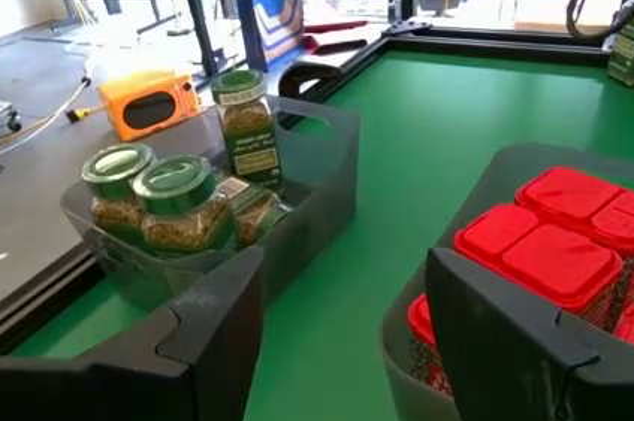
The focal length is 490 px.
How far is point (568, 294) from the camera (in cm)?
20.3
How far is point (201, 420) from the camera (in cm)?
5.9
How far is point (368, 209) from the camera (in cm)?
41.5
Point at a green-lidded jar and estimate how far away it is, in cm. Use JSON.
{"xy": [187, 221], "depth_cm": 28.3}
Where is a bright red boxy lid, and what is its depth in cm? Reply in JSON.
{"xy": [622, 218], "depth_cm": 23.6}
